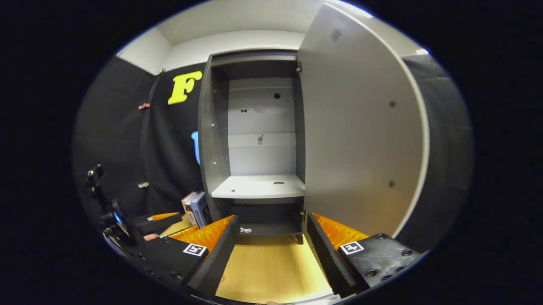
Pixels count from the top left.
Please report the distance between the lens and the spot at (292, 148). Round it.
That's 69 cm.
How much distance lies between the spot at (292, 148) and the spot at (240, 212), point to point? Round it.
Close to 46 cm.
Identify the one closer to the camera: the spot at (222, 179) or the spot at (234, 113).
Pretty sure it's the spot at (222, 179).
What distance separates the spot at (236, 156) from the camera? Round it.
Close to 68 cm.
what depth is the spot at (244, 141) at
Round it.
I'd say 68 cm.
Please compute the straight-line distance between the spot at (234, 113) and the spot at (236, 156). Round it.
~26 cm
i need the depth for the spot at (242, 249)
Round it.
47 cm from the camera.
